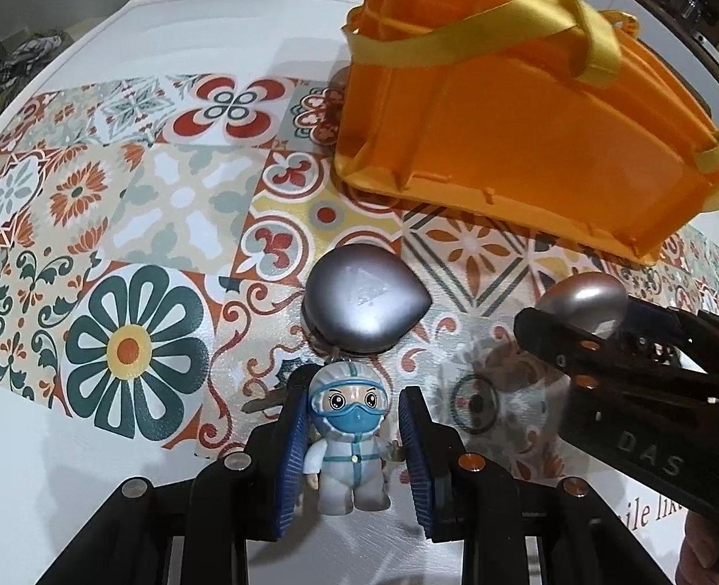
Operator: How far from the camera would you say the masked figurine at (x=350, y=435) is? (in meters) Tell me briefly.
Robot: 0.103 m or so.
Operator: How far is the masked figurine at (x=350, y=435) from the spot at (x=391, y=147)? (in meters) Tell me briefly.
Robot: Around 0.155 m.
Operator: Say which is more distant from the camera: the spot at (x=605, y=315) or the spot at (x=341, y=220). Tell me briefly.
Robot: Farther: the spot at (x=341, y=220)
